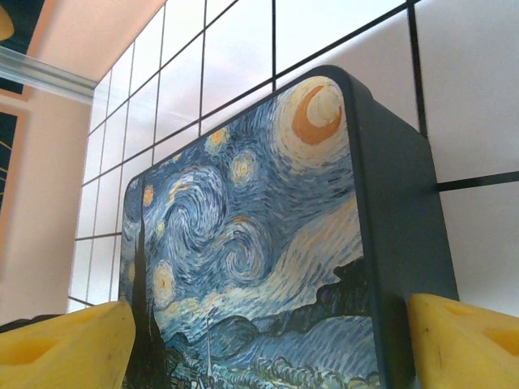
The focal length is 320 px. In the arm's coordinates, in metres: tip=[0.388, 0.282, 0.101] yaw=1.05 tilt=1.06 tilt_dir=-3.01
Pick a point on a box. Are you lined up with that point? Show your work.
Box: pixel (243, 243)
Where the gripper would land if it went straight down: (290, 314)
Gap right in the image: about -0.021 m
Gap up in the image: about 0.025 m
Image right, in the arm's axes = (cos(yaw), sin(yaw)) = (cos(1.05), sin(1.05)) = (0.498, 0.867)
Image up, in the arm's axes = (-sin(yaw), cos(yaw)) = (-0.867, 0.498)
Move = gap right * image right + gap up * image up = -0.021 * (0.498, 0.867) + 0.025 * (-0.867, 0.498) = (-0.032, -0.006) m
Goal = tip + move = (0.388, 0.282) + (-0.032, -0.006) = (0.356, 0.276) m
Length of the move = sqrt((-0.032)^2 + (-0.006)^2) = 0.033 m
Lined up (within 0.02 m)? 0.033 >= 0.02, so no
